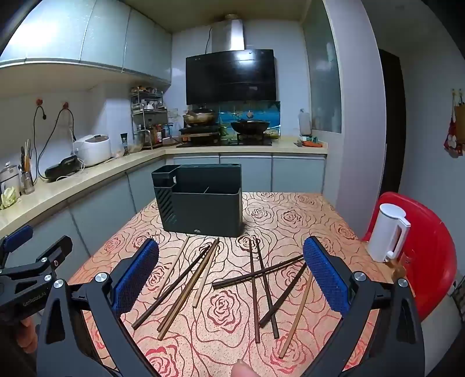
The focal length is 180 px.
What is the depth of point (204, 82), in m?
1.441
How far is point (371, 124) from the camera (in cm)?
71.4
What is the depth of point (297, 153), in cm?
112.9
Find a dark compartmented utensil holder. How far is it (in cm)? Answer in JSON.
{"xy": [199, 199], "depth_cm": 39.6}
